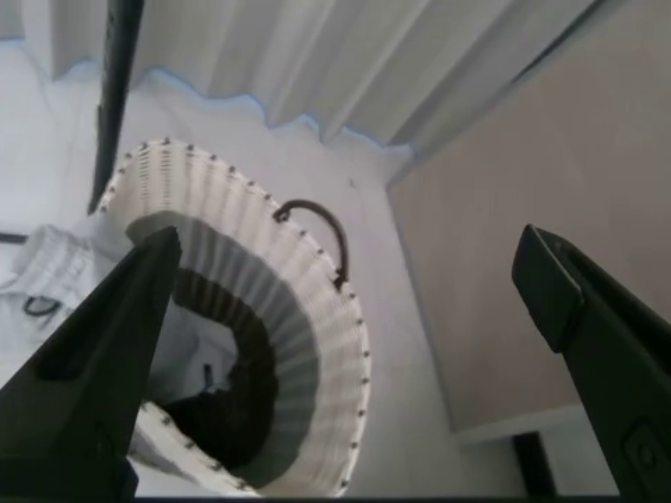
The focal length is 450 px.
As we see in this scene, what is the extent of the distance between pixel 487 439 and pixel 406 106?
3.204ft

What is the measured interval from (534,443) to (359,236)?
2.415ft

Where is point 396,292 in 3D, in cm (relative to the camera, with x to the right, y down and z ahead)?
(17.5, 11.9, 132.7)

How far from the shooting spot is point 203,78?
121.3 centimetres

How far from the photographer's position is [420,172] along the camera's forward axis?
4.626 ft

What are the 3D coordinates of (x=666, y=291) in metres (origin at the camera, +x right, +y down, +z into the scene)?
(0.620, 0.075, 0.867)

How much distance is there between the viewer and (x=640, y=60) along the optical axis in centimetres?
95.6

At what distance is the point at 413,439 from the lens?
112.6cm

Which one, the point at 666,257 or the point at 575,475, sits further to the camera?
the point at 575,475

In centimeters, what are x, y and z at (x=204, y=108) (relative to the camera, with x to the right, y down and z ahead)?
(-37.7, -41.3, 127.9)

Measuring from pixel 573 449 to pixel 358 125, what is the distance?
1.105 metres

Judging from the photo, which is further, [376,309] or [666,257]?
[376,309]

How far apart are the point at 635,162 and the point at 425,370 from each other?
0.694 meters

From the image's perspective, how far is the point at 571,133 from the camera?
105.5 cm

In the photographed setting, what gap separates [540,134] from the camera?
111.3 centimetres

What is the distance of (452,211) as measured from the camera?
4.228 ft

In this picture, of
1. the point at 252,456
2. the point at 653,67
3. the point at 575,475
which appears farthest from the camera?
the point at 575,475

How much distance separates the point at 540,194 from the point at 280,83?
0.744 m

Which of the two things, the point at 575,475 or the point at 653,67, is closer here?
the point at 653,67

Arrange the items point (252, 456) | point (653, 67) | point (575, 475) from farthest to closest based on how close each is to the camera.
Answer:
point (575, 475) > point (653, 67) > point (252, 456)

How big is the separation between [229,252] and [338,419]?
1.132ft

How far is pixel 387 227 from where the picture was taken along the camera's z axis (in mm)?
1440

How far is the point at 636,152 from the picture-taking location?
37.06 inches
